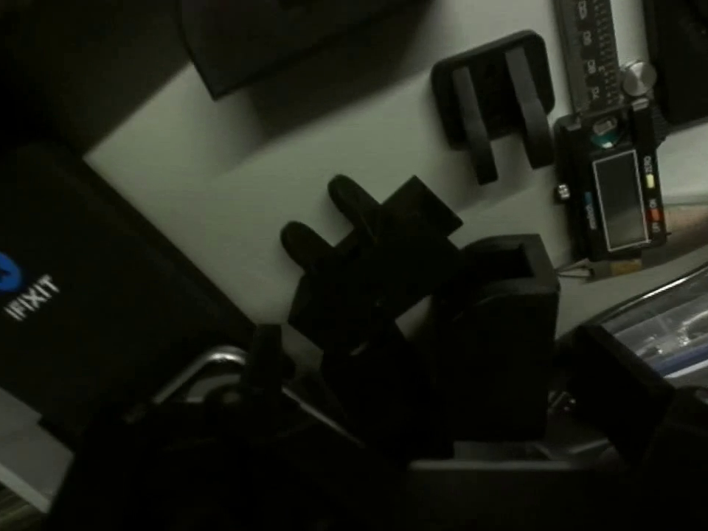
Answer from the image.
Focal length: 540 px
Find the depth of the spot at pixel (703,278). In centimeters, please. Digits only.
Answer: 23.3
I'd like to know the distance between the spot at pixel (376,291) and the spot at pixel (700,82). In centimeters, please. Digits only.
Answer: 13.5
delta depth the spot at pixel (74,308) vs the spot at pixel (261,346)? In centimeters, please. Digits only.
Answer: 10.7
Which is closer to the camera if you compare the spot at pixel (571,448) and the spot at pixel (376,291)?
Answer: spot at pixel (376,291)
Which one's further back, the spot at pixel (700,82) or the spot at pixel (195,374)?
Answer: spot at pixel (195,374)
